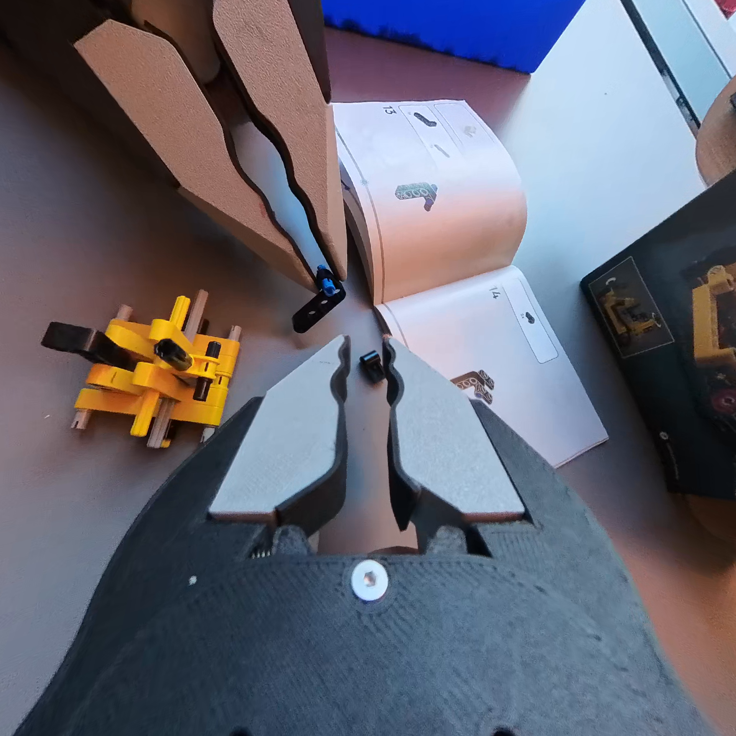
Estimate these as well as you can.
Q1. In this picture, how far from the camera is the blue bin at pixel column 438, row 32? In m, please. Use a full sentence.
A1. The camera sees the blue bin at pixel column 438, row 32 at a depth of 0.238 metres.

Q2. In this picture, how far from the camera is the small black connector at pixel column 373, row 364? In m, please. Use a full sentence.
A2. The camera sees the small black connector at pixel column 373, row 364 at a depth of 0.160 metres.

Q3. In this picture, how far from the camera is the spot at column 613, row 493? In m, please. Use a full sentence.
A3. The camera sees the spot at column 613, row 493 at a depth of 0.173 metres.

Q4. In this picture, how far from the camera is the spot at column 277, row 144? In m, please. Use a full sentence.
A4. The camera sees the spot at column 277, row 144 at a depth of 0.119 metres.

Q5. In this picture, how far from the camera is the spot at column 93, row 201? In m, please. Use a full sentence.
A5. The camera sees the spot at column 93, row 201 at a depth of 0.159 metres.

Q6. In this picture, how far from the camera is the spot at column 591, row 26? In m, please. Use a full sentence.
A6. The camera sees the spot at column 591, row 26 at a depth of 0.315 metres.

